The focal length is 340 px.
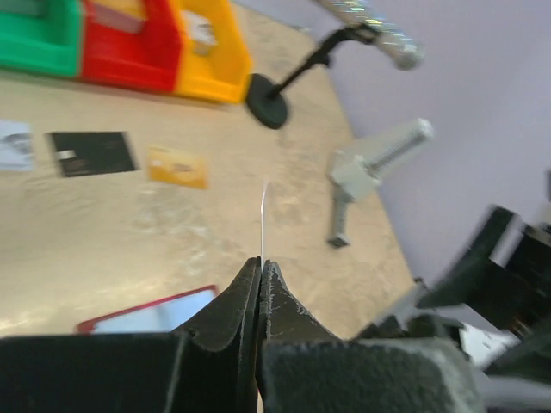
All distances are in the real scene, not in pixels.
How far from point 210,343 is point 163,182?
0.39 meters

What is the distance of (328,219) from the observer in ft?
2.13

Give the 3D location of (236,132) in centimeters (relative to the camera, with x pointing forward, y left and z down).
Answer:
(55.3, 7.4, -12.6)

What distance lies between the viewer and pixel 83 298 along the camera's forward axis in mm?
319

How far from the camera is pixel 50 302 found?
30.0cm

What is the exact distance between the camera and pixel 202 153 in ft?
1.60

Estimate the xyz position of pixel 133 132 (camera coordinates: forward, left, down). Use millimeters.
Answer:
(420, 186, -97)

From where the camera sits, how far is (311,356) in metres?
0.03

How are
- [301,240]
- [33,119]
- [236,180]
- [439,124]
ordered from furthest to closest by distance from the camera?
1. [439,124]
2. [301,240]
3. [236,180]
4. [33,119]

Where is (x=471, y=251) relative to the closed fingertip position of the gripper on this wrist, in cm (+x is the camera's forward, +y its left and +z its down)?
(15.4, -18.1, 1.4)

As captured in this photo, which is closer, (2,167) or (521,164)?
(2,167)

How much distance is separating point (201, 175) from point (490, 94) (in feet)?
1.97

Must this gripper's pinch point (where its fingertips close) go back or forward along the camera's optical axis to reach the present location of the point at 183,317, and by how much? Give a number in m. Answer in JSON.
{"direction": "forward", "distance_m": 0.223}

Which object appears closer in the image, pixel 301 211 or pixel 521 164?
pixel 301 211

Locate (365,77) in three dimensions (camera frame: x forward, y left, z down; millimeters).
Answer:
(837, -211, -329)

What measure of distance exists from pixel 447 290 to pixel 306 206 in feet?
1.14

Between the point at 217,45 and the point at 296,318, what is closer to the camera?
the point at 296,318

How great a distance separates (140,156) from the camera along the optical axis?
0.42 metres

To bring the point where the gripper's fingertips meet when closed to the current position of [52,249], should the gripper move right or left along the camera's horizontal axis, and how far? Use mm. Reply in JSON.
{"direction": "left", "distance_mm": 208}

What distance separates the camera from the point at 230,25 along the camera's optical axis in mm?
527

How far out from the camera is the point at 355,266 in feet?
2.16

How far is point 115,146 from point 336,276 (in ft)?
1.35

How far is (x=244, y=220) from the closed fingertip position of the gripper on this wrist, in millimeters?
352

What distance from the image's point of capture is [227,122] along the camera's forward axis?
0.55 m

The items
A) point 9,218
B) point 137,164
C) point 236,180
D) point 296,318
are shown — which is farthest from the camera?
point 236,180

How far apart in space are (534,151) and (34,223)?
0.80 meters

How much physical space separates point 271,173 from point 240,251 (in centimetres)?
16.7
